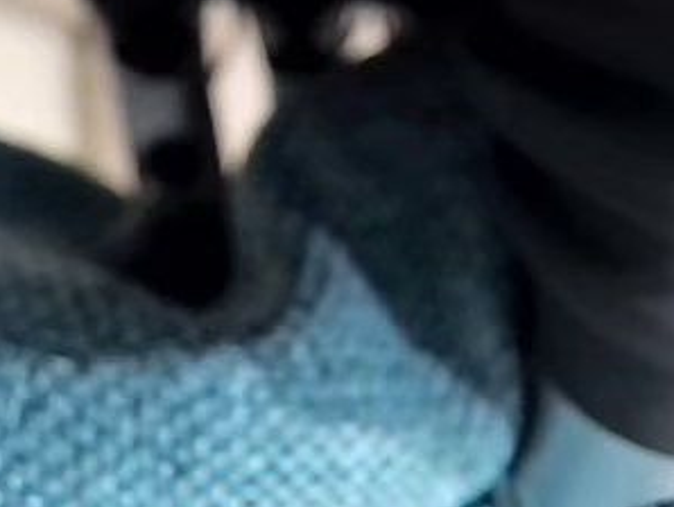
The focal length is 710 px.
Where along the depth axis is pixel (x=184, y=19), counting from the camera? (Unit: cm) roughly 9.8 cm
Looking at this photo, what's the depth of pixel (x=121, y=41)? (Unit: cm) roughly 9.9 cm
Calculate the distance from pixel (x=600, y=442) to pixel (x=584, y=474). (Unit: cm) roughly 0.6 cm
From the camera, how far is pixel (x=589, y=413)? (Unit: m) roughly 0.065 m
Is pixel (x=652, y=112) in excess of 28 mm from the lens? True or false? true
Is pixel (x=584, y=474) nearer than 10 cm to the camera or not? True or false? true
